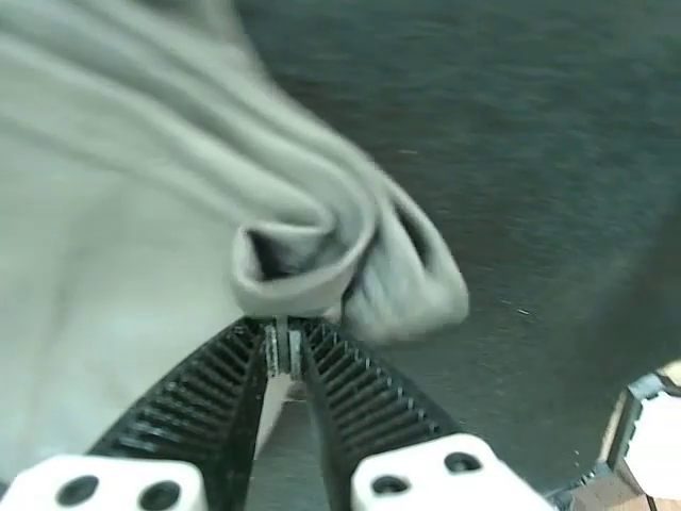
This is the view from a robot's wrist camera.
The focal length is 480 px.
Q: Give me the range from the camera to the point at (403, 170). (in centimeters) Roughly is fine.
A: Seen from the camera, the point at (403, 170) lies at a depth of 14 cm.
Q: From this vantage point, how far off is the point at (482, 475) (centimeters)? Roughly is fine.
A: The point at (482, 475) appears at a camera distance of 8 cm.
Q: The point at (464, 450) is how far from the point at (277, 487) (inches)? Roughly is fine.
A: The distance of the point at (277, 487) from the point at (464, 450) is about 5 in.
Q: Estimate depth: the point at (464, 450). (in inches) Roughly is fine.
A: The estimated depth of the point at (464, 450) from the camera is 3 in.
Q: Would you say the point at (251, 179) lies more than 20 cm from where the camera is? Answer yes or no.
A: no
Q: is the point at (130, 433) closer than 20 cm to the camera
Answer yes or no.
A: yes
